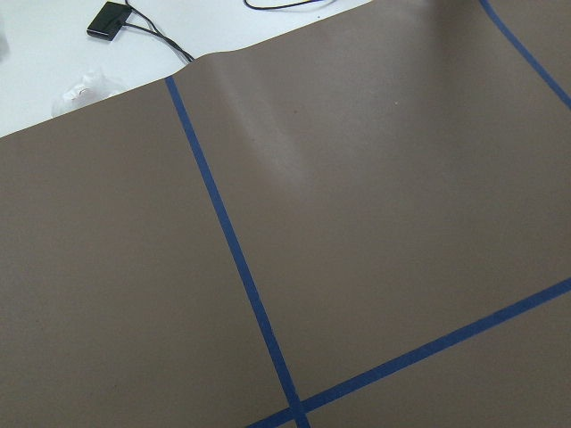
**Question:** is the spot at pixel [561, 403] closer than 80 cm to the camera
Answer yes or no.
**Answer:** Yes.

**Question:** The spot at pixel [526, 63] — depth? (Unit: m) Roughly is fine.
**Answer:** 0.48

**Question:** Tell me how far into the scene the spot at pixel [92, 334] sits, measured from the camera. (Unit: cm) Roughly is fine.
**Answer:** 39

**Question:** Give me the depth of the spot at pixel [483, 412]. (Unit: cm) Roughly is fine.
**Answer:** 34

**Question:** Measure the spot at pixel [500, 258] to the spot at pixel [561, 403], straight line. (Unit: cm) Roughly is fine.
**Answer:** 13

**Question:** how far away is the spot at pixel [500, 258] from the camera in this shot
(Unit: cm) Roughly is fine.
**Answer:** 39

